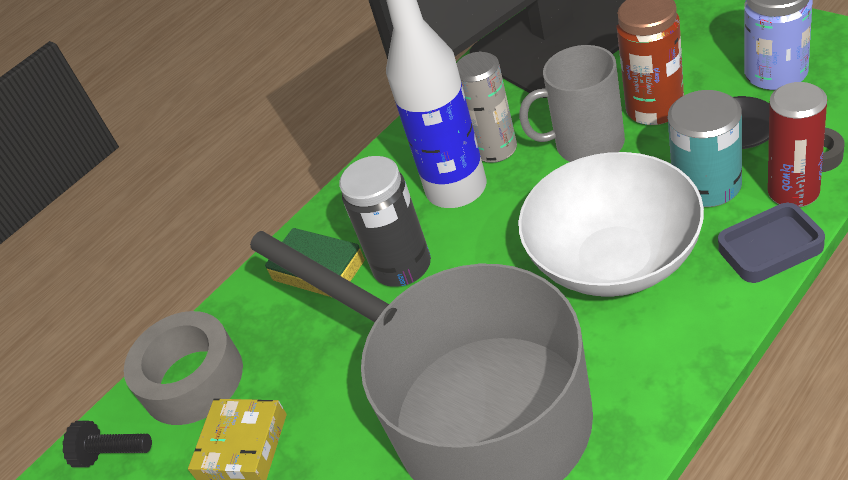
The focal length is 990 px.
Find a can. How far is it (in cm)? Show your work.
Position in the image: (708, 143)
Edge pixels: (705, 90), (705, 206)
Apparent size = 206 - 90 = 116 px
Actual size ≈ 12.5 cm
Distance from the camera = focal length × actual size / apparent size = 990 × 12.5 / 116 = 106.7 cm
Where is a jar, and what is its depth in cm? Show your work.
Position in the image: (385, 220)
Edge pixels: (355, 231), (414, 211)
Apparent size = √((414 - 355)² + (231 - 211)²) = 62 px
Actual size ≈ 6.5 cm
Distance from the camera = focal length × actual size / apparent size = 990 × 6.5 / 62 = 103.8 cm
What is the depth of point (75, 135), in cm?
281.7
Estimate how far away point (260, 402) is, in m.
1.005
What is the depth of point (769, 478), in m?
1.782
